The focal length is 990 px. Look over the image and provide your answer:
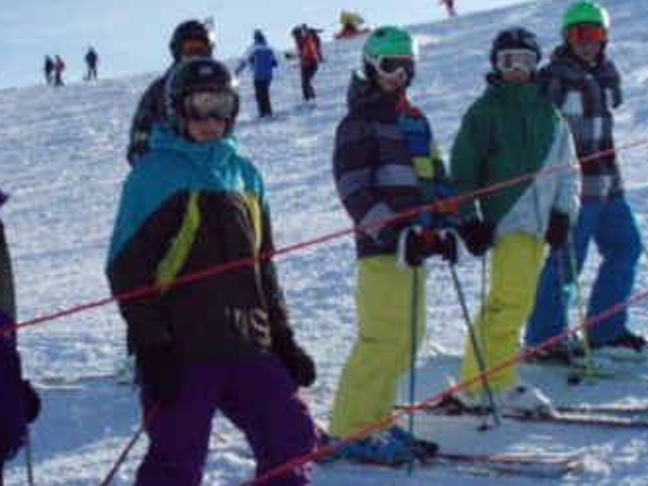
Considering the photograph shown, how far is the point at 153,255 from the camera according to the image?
309 centimetres

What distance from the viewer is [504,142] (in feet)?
16.5

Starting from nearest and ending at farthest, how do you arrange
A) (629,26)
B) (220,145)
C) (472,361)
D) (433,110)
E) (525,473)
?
(220,145) → (525,473) → (472,361) → (433,110) → (629,26)

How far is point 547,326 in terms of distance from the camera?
5.82m

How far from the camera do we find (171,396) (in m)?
2.94

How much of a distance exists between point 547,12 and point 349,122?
2678cm

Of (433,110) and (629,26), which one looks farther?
(629,26)

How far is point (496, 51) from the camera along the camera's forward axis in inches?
197

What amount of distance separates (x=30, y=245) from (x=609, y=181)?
24.8ft

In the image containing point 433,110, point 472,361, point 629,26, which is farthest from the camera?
point 629,26

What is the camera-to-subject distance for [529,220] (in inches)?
193

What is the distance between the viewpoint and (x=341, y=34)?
3776cm

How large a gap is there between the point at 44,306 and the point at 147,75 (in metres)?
24.8

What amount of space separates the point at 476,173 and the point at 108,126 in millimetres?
17974

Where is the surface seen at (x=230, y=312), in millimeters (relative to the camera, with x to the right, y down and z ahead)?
(-298, 220, 3111)

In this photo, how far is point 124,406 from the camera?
552 centimetres

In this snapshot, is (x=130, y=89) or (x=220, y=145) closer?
(x=220, y=145)

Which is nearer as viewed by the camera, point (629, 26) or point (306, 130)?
point (306, 130)

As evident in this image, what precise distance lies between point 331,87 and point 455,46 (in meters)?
4.76

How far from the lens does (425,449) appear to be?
4.43 metres

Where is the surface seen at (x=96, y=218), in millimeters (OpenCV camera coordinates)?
(-3002, -325, 12882)

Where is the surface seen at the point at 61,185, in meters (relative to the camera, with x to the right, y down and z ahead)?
(-4.27, -0.94, 15.81)

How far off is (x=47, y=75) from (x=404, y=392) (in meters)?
35.4
